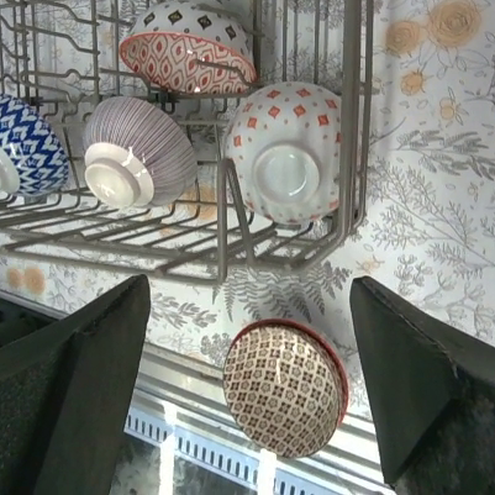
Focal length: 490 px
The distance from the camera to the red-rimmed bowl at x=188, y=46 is 38 centimetres.
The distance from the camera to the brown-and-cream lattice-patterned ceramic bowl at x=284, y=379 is 41 centimetres.
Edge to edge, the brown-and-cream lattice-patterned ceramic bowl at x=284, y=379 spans 12 centimetres.
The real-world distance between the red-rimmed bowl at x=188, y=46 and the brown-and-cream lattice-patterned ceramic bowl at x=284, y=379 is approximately 29 centimetres.
